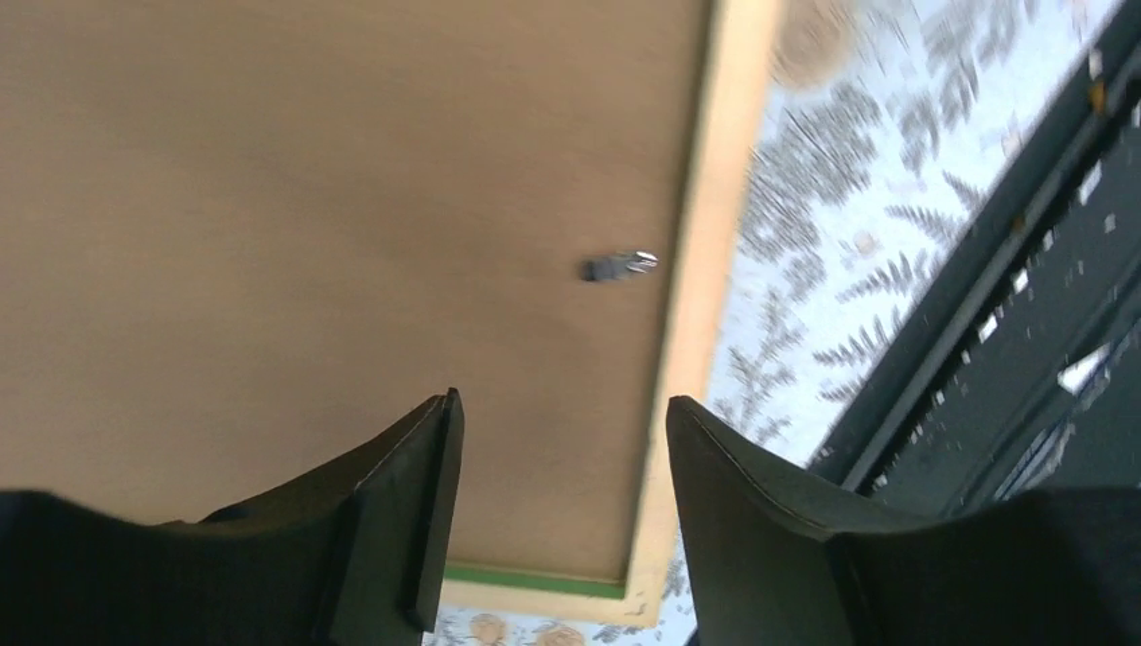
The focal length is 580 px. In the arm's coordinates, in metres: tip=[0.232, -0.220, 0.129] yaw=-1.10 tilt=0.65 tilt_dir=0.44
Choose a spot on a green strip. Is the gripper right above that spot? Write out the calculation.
Green strip: pixel (489, 578)
Spot straight below the gripper: (562, 341)
Gap right in the image ≈ -0.029 m
Gap up in the image ≈ -0.097 m
Image right, in the arm's axes = (cos(yaw), sin(yaw)) = (cos(-1.10), sin(-1.10)) = (0.454, -0.891)
Image up, in the arm's axes = (-sin(yaw), cos(yaw)) = (0.891, 0.454)
Move = gap right × image right + gap up × image up = -0.029 × (0.454, -0.891) + (-0.097) × (0.891, 0.454) = (-0.100, -0.018) m
Goal = tip + move = (0.232, -0.220) + (-0.100, -0.018) = (0.132, -0.238) m
Length of the move = √((-0.100)² + (-0.018)²) = 0.102 m
Lined up (within 0.02 m)? 0.102 ≥ 0.02, so no
